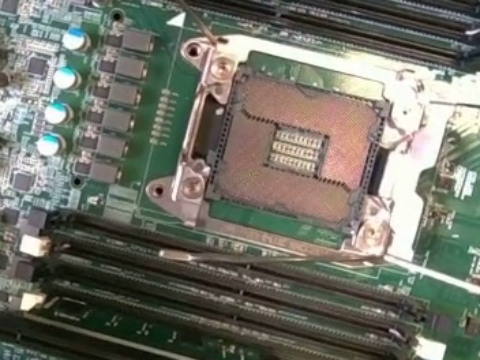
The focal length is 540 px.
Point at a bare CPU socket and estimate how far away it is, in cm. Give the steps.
Location: (295, 149)
Edges: (224, 134), (372, 169)
Span in pixels = sqrt((372 - 224)^2 + (169 - 134)^2) = 152 px
Real span: about 5.7 cm
Distance from the camera = focal length * real span / span in pixels = 540 * 5.7 / 152 = 20.2 cm
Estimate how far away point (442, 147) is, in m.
0.198
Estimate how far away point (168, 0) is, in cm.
20.9
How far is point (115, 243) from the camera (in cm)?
21.2
